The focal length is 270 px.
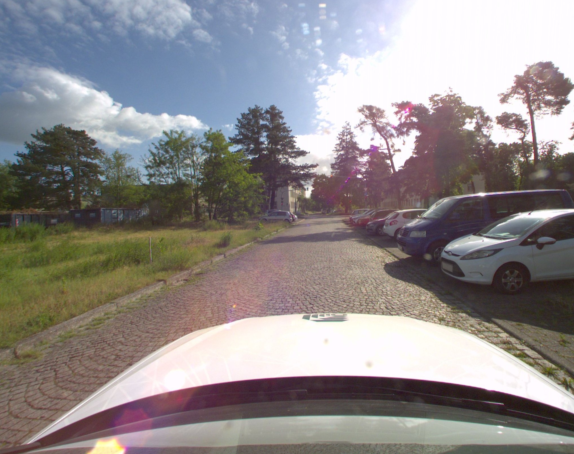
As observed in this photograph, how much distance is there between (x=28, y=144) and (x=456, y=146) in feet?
223

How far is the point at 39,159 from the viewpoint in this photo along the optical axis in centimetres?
5381

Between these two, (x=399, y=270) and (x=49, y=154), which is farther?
(x=49, y=154)

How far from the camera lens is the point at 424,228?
23.2 ft

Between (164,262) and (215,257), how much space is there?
1810 millimetres

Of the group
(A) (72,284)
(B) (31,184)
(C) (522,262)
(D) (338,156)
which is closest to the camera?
(C) (522,262)

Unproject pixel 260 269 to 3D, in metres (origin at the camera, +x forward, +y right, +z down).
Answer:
(7.58, -0.66, 1.10)

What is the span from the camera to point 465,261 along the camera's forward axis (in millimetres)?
4970

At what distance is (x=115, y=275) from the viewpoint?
695 centimetres

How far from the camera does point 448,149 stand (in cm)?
2990

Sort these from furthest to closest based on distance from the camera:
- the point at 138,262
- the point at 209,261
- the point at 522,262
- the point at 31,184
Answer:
the point at 31,184 > the point at 209,261 > the point at 138,262 > the point at 522,262

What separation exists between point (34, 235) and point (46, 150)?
49.0m

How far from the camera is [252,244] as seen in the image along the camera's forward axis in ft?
45.8

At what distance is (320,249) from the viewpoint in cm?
1042

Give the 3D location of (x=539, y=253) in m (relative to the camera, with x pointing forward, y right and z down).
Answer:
(4.53, 4.64, 0.49)

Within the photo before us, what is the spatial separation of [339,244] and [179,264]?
6394 millimetres

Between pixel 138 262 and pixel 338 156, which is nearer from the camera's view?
pixel 138 262

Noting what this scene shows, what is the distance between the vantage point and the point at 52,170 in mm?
54097

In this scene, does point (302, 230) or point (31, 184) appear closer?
point (302, 230)

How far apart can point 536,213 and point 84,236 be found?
21.6 m

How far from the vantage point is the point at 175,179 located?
33.1 metres

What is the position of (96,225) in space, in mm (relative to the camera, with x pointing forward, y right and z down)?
(22455, -13966, -190)

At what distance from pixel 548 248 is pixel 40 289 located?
951 centimetres
